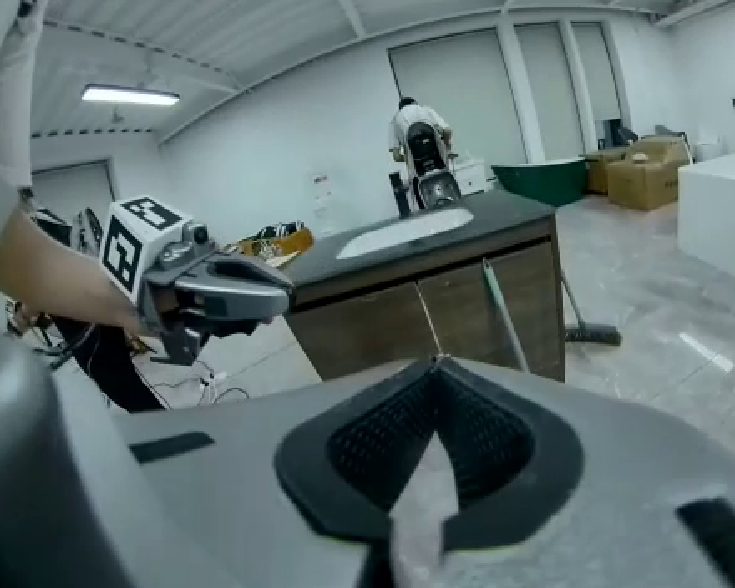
**Question:** Is the camera more than 0.9 feet away from the handle seen at (505, 313)? True or false?
**Answer:** true

**Question:** Can you measure the spot at (608, 159) to the handle seen at (505, 313) in feet? Just the number.
**Answer:** 10.2

**Question:** Which of the spot at (608, 159) and the spot at (202, 229) is the camera farther from?
**Answer:** spot at (608, 159)

**Question:** Tell me how far it is between the spot at (597, 263) and the spot at (358, 159). (in feet) Just the number.
**Answer:** 9.9

**Question:** Farther one, the spot at (603, 296) or the spot at (600, 179)?
**Answer:** spot at (600, 179)

**Question:** Let me know the depth of the spot at (358, 159). (in feet) Just the number.
**Answer:** 10.2

